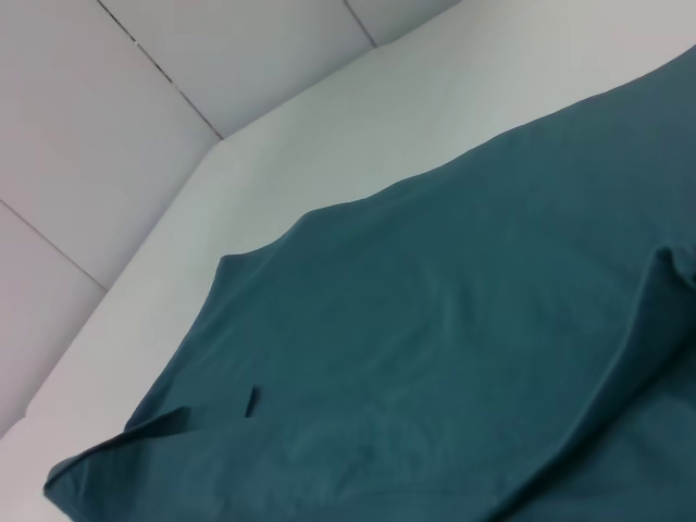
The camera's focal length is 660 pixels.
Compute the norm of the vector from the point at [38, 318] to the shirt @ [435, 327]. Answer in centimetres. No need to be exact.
That's roughly 69cm.
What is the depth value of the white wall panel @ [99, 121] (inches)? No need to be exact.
Somewhere near 41in.
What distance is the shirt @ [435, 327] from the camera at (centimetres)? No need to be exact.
Somewhere near 43cm.
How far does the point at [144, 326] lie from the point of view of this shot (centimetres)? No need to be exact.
79cm, roughly.
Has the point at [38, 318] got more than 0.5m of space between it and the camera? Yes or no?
yes
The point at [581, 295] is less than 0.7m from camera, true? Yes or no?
yes
